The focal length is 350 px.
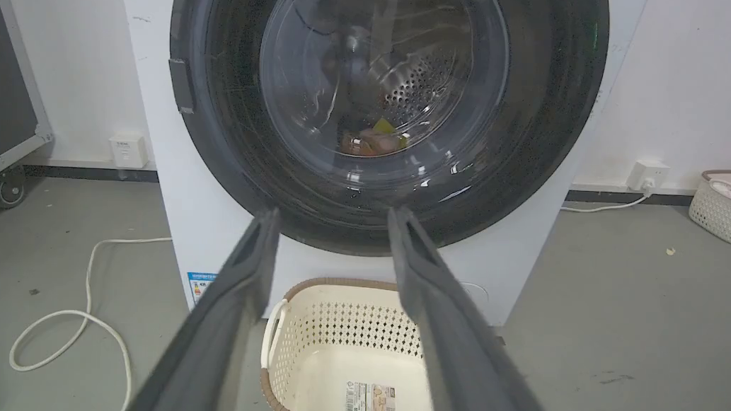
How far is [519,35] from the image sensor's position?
15.53 inches

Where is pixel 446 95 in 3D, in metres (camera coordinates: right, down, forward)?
(0.109, -0.149, 0.474)

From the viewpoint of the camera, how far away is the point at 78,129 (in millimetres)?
976

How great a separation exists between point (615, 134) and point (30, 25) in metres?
1.711

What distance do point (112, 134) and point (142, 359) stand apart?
0.749 metres

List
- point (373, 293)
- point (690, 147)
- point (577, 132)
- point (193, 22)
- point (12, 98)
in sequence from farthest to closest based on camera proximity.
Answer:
1. point (690, 147)
2. point (12, 98)
3. point (373, 293)
4. point (577, 132)
5. point (193, 22)

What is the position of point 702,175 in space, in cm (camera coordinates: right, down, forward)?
(108.3, -9.6, 113.9)

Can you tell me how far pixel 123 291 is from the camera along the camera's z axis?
2.306 ft

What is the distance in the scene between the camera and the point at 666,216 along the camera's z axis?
3.854 ft

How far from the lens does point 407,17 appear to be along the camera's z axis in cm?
41.7

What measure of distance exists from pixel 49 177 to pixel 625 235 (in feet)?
6.053

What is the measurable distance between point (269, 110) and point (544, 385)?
65.6 cm

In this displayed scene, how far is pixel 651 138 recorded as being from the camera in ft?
3.646

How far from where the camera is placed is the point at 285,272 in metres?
0.587

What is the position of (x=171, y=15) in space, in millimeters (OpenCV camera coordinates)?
(-211, -207, 351)

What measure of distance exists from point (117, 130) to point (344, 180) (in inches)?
35.18

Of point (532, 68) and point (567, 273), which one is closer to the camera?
point (532, 68)

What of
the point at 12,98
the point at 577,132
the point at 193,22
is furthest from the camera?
the point at 12,98

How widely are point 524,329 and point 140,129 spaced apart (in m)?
1.144

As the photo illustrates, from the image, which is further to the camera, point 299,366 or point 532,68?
point 299,366

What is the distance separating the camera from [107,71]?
89.3cm

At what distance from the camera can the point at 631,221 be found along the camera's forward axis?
44.69 inches

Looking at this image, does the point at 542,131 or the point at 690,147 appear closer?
the point at 542,131
